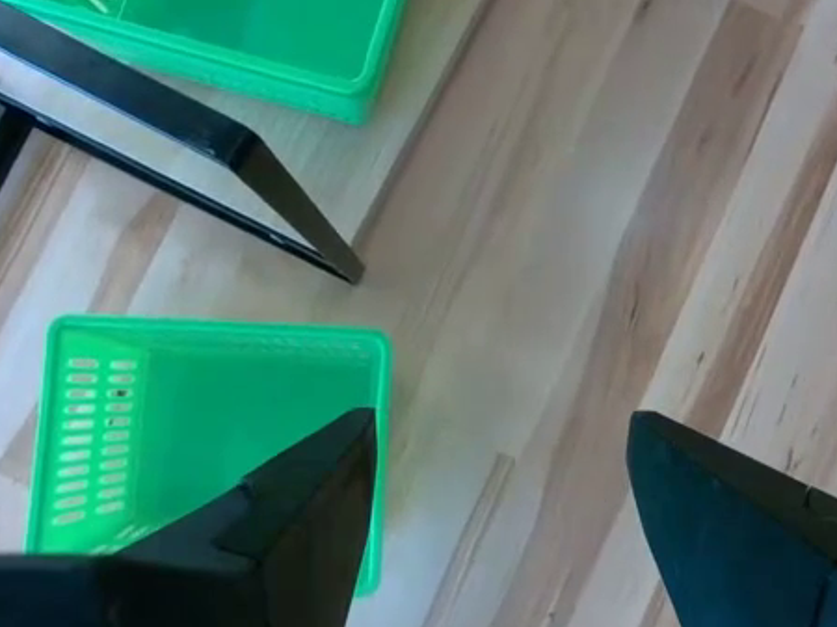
- lateral correction for the green basket at 181,397: Left.
- depth of the green basket at 181,397: 31.4 cm.
